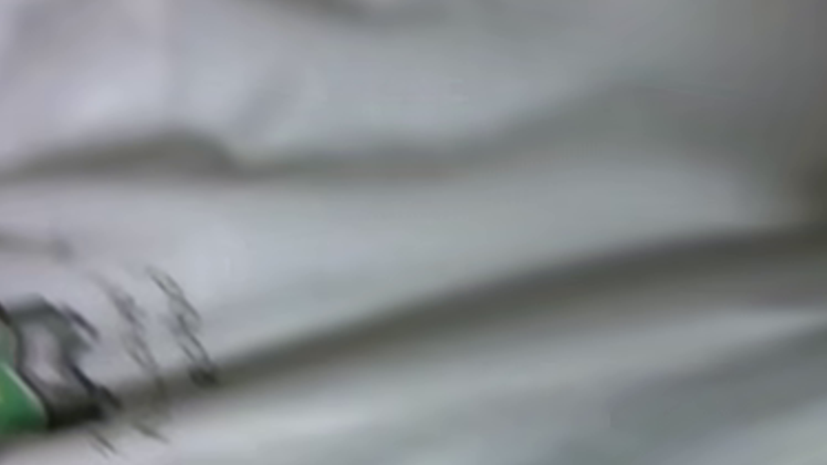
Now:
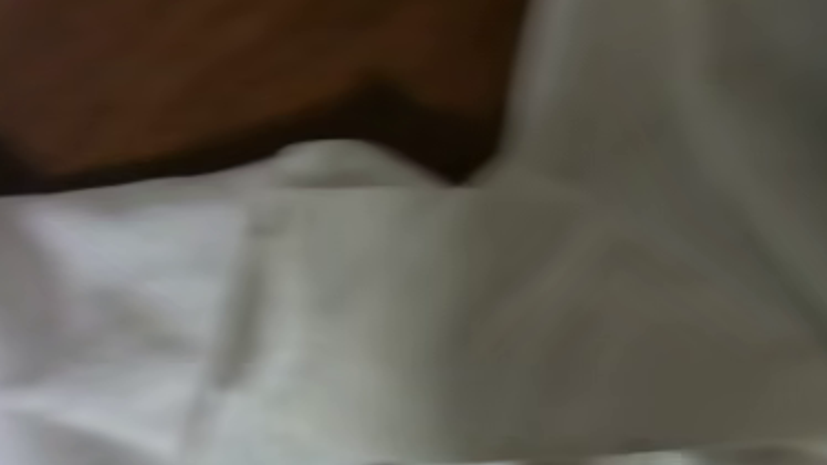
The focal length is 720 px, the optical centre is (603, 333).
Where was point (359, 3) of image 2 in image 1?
out of view
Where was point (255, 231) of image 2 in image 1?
out of view
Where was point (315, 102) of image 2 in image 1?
out of view
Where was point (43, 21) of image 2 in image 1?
out of view
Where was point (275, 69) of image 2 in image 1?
out of view
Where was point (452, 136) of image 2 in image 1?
out of view
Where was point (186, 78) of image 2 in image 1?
out of view
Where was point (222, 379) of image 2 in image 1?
out of view
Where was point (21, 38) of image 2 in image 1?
out of view
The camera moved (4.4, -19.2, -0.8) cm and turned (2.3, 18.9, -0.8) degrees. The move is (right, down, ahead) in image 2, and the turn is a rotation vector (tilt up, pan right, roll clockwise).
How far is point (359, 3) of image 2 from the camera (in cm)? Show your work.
Match in image 1: out of view, so can't triangulate
Depth by eye: about 10.9 cm
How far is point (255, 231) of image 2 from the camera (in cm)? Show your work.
Match in image 1: out of view, so can't triangulate
Depth by eye: about 11.7 cm
